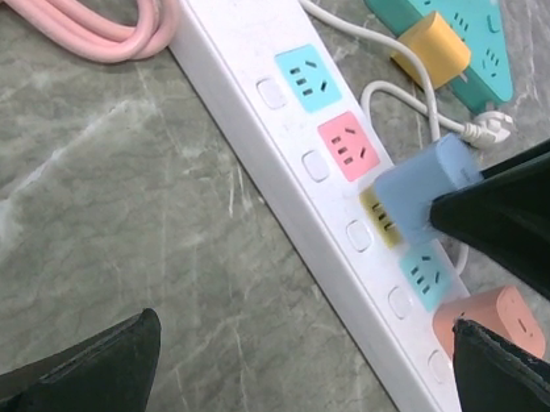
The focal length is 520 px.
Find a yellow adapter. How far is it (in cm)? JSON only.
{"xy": [433, 40], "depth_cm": 36.4}
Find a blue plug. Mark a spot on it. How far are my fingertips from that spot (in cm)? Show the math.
Where the fingertips would meet: pixel (304, 327), depth ≈ 14.9 cm
Blue plug: pixel (445, 167), depth ≈ 23.5 cm
Ahead = object depth − fingertip depth = 23.5 − 14.9 = 8.6 cm
Right of the fingertips ≈ 6.1 cm
Down from the fingertips ≈ -6.3 cm
Distance = √(ahead² + right² + down²) = √(8.6² + 6.1² + (-6.3)²) = 12.3 cm
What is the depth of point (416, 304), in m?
0.281
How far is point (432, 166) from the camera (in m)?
0.237
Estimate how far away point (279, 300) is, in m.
0.261
